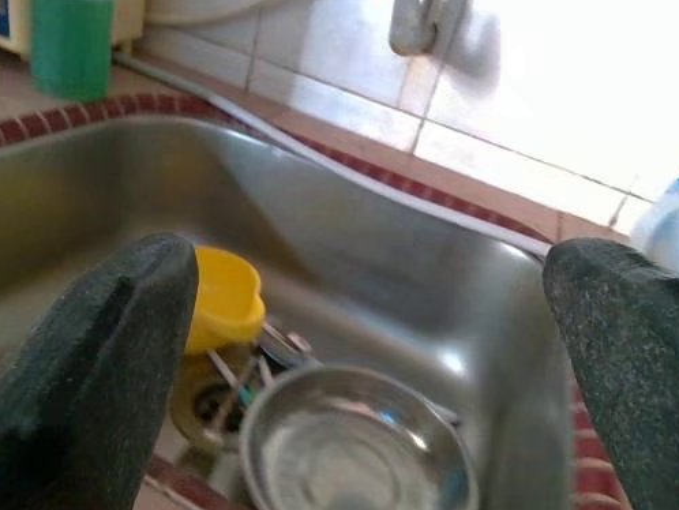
What is the direct line distance between point (113, 416) and point (323, 42) in centimeters? 50.4 centimetres.
Is point (229, 154) in front of point (51, 363), as seen from the camera? Yes or no? No.
What's the distance to point (419, 353) from the camera position in centimeters? 48.5 centimetres.
Please report the distance between the lens and point (113, 416). Give it in centimeters. 6.7 centimetres.
distance camera point (323, 42)
Give it in centimeters. 51.8 centimetres.
Give me the depth of point (312, 86). Give it in centimeters. 53.8 centimetres.
